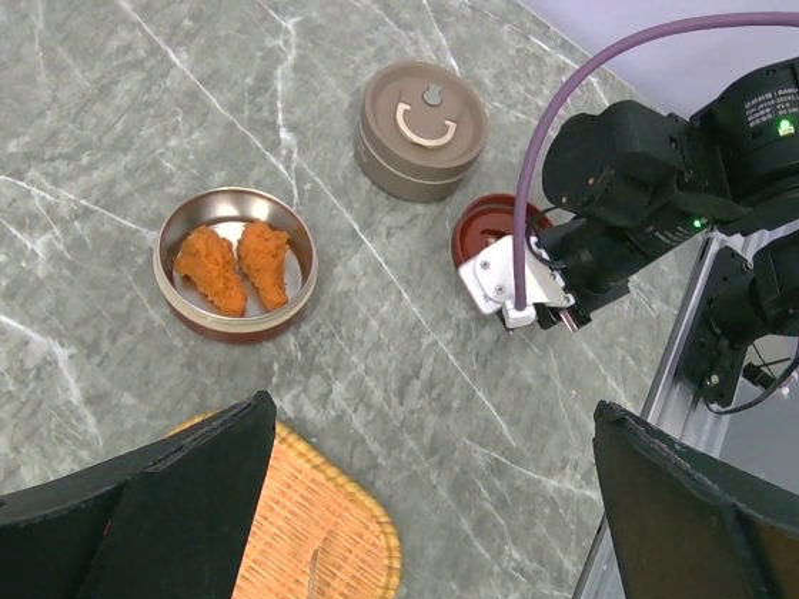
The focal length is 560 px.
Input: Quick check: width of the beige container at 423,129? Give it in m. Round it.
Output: 0.11 m
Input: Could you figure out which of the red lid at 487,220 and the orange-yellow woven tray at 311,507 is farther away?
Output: the red lid
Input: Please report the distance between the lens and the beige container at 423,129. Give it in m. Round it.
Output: 0.49 m
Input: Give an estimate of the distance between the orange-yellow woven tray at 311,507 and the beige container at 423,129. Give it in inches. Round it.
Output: 13 in
